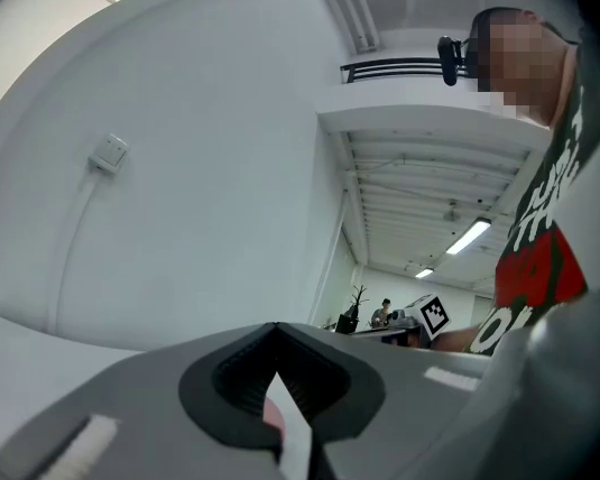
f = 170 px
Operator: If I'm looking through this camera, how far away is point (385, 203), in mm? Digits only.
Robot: 2529
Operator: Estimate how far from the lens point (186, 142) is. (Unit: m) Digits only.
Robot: 0.44
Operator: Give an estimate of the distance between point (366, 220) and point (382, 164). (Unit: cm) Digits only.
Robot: 162
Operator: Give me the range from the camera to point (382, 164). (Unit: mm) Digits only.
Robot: 1732
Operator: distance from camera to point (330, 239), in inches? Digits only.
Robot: 77
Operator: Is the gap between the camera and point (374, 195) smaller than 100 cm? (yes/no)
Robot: no
